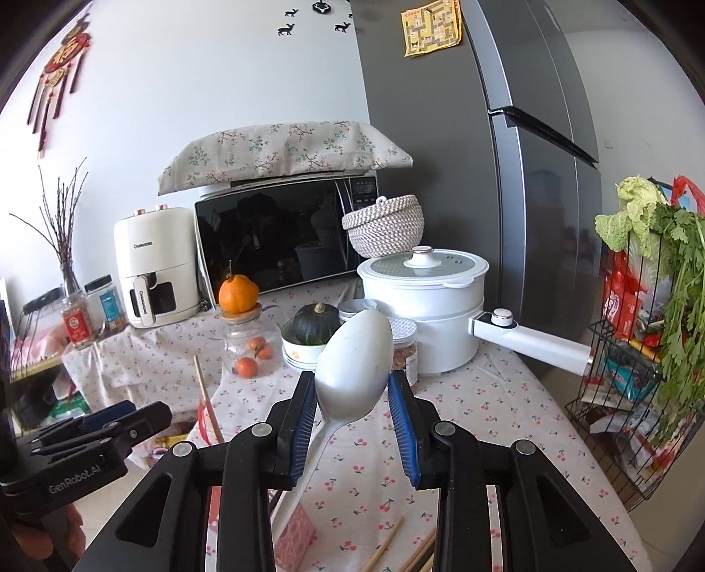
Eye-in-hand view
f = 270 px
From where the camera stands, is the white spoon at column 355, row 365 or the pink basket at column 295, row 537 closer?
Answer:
The white spoon
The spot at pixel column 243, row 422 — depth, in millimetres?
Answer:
383 millimetres
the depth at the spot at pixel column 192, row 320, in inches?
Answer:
23.4 inches
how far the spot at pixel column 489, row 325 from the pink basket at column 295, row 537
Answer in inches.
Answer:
14.8 inches
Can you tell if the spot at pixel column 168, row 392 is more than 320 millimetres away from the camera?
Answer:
Yes
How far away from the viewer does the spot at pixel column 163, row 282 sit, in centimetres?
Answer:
53.6 centimetres
